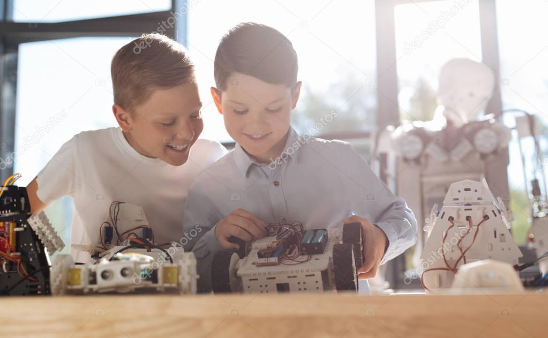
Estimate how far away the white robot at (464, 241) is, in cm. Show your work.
Edges: (421, 281), (518, 245)
Real span ≈ 18.7 cm
Span in the image = √((518 − 421)² + (281 − 245)²) = 103 px
Focal length ≈ 520 px
Distance = focal length × real span ÷ span in the image = 520 × 18.7 ÷ 103 = 94.4 cm
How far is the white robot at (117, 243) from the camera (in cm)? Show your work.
Edges: (51, 263), (196, 262)
Real span ≈ 23.1 cm
Span in the image = √((196 − 51)² + (263 − 262)²) = 145 px
Distance = focal length × real span ÷ span in the image = 520 × 23.1 ÷ 145 = 82.8 cm
